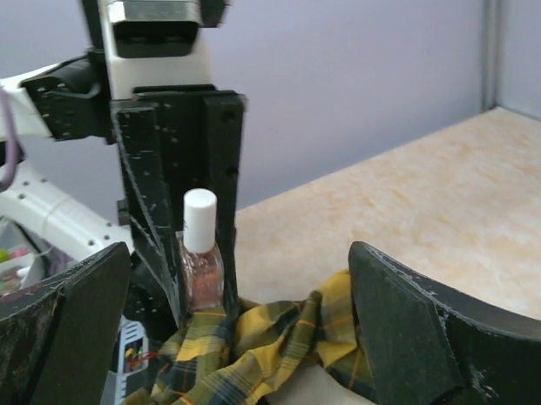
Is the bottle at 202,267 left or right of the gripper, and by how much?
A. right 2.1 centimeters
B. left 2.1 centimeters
B.
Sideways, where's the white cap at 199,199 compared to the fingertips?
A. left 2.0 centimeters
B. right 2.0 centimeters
A.
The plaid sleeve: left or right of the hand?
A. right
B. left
B.
